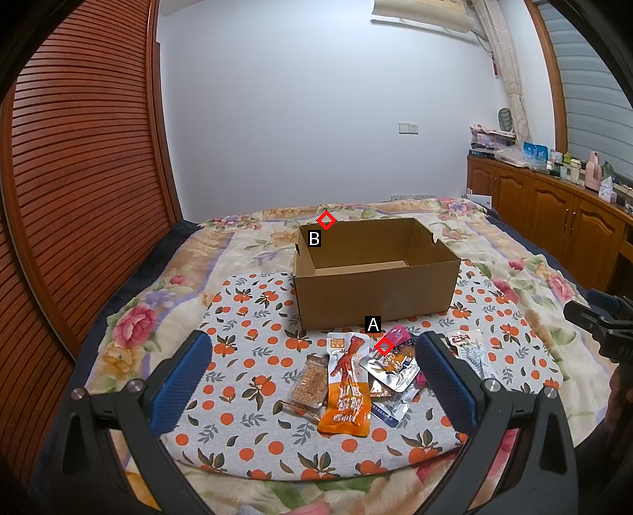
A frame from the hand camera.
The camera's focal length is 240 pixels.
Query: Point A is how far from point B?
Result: About 75.9 centimetres.
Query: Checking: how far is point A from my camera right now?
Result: About 35.5 centimetres.
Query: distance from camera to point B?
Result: About 104.3 centimetres.
